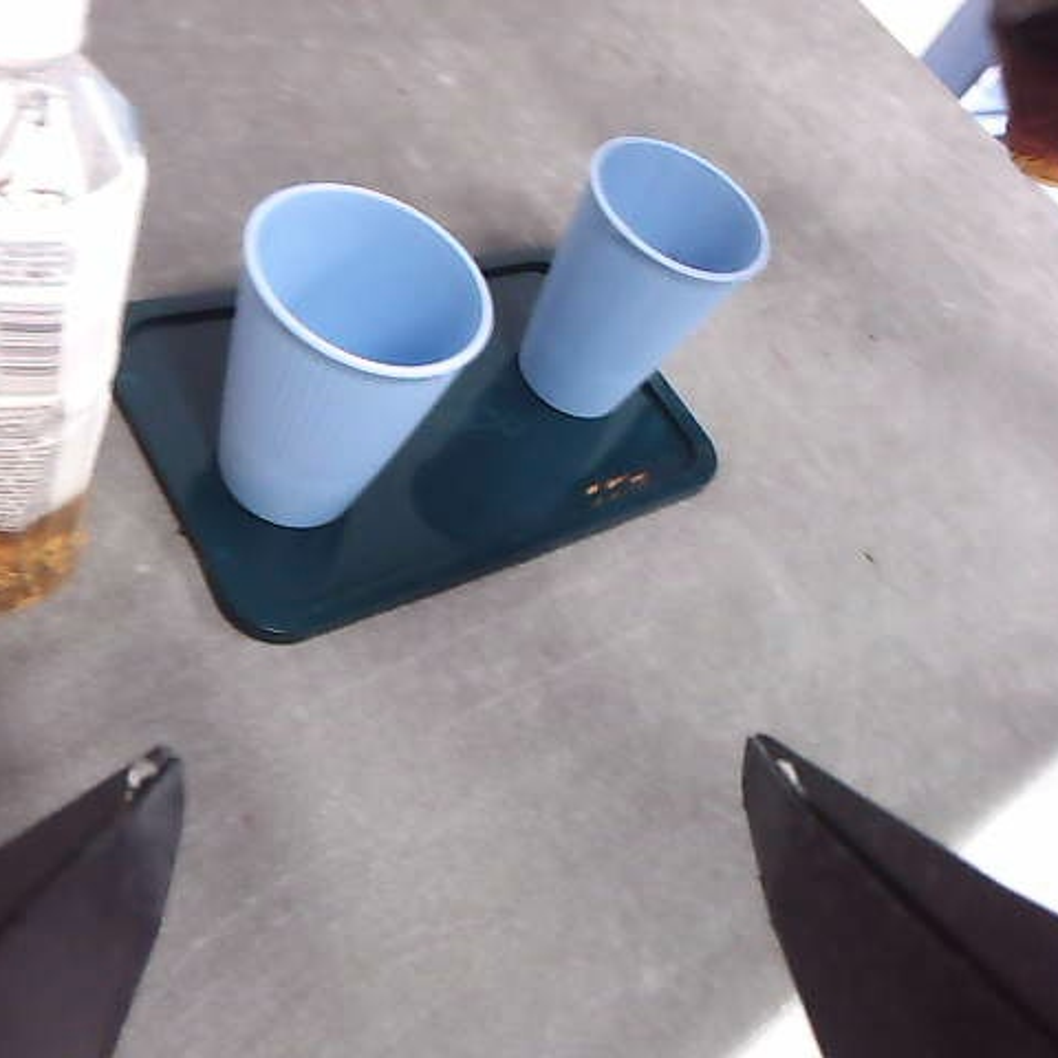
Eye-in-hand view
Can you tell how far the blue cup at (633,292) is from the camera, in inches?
16.3 in, roughly.

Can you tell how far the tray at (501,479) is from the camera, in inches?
17.6 in, roughly.

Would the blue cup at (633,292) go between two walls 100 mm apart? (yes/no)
Yes.

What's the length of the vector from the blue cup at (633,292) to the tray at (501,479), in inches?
I'd say 3.9 in.

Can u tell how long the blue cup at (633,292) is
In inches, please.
Maybe 4.9 in.

